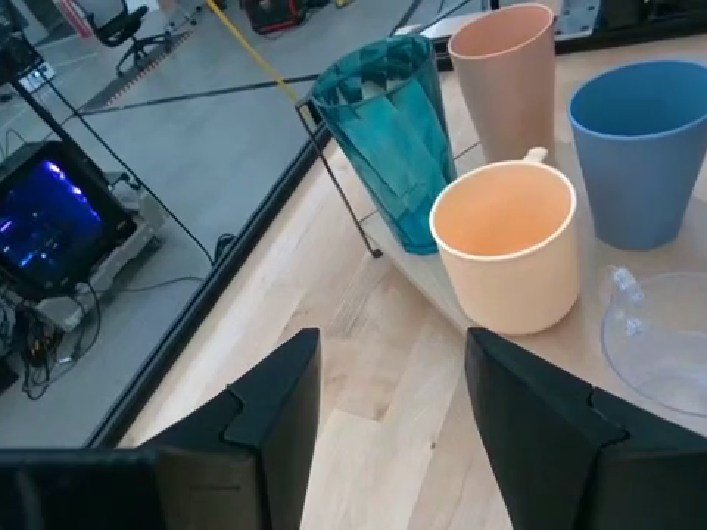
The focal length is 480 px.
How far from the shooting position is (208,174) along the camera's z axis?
8.654ft

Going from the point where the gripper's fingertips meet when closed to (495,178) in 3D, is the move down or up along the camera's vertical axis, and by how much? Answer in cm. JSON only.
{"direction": "up", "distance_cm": 7.7}

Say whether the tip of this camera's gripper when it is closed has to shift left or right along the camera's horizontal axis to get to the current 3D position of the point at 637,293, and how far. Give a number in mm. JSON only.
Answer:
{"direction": "right", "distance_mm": 132}

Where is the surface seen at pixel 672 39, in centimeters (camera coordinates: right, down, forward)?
(37.3, -26.5, 55.7)

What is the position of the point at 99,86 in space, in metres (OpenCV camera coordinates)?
(-2.388, -1.681, 4.451)

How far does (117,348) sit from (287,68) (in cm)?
231.6

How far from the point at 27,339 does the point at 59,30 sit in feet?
13.671

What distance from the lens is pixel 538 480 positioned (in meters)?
0.074

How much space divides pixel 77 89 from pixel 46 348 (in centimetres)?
351.1

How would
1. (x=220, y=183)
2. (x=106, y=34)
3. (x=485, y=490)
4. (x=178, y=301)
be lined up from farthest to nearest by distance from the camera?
(x=106, y=34), (x=220, y=183), (x=178, y=301), (x=485, y=490)

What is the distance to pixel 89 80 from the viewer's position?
182.45 inches

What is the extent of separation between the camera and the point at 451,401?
0.358 metres

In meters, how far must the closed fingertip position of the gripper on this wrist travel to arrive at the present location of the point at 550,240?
0.176

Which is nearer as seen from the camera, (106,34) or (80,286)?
(80,286)

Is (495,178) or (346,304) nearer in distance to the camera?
(495,178)

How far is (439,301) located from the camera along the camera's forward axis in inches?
14.57

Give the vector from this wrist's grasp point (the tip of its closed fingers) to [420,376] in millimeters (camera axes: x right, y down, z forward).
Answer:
(44, 69, 272)

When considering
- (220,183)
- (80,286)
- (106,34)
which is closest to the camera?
(80,286)

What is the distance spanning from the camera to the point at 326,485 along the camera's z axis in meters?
0.348

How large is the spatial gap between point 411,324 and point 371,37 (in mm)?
3166

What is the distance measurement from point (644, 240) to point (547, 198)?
0.082 metres

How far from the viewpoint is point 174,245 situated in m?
2.277

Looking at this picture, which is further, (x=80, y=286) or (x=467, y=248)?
(x=80, y=286)

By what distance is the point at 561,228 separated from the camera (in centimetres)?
25.5

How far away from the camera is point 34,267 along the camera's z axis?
201.0 cm

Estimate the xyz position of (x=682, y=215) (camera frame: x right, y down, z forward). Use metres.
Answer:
(0.216, -0.032, 0.311)

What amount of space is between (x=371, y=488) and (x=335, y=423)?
6.3cm
